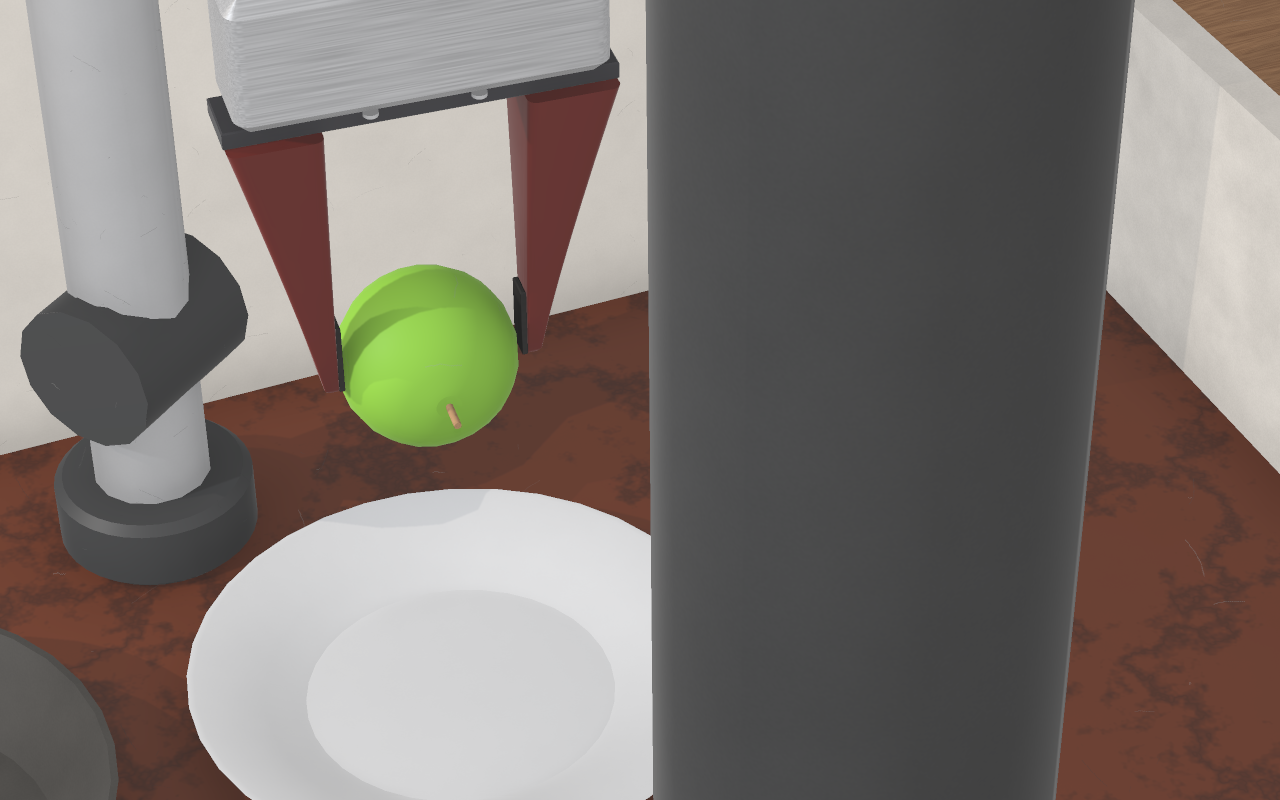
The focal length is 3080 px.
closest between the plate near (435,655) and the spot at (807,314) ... the spot at (807,314)
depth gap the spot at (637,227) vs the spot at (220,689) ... 0.23 m
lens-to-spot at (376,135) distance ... 1.44 m
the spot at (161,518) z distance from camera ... 1.37 m
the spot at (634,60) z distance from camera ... 1.48 m
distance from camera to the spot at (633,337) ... 1.53 m
